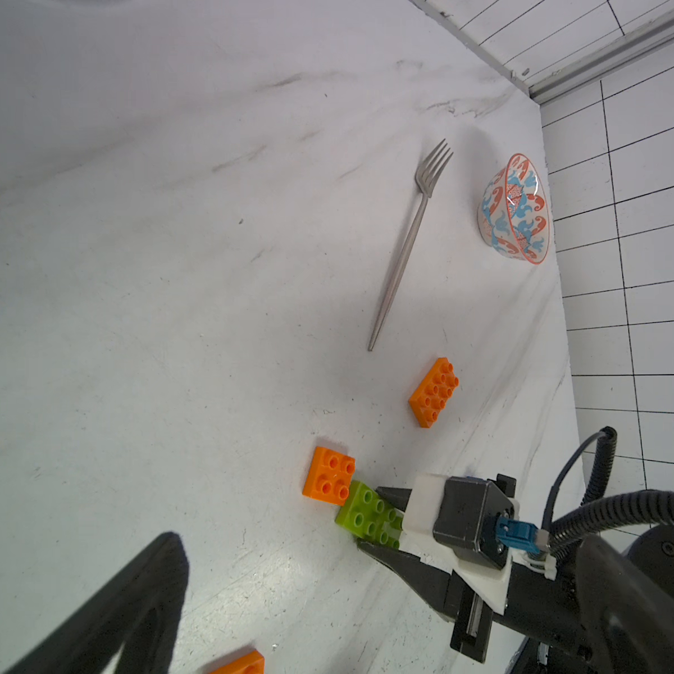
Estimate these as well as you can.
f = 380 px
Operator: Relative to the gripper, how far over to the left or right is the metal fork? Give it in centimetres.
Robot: 1.6cm right
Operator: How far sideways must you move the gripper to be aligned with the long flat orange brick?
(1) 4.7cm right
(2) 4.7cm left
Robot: 1
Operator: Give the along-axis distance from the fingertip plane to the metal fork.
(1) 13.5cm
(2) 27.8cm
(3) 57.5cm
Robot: 2
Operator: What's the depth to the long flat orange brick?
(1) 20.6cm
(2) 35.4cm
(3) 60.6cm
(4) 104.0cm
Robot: 2
